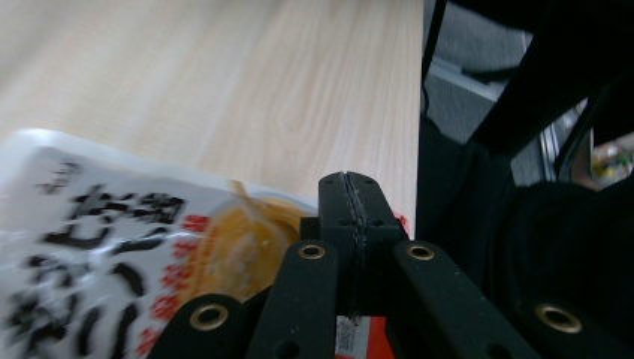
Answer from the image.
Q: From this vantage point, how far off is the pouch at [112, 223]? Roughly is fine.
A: 11 centimeters
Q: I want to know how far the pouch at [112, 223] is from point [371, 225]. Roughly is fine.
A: 9 centimeters
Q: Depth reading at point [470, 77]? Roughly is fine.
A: 138 centimeters
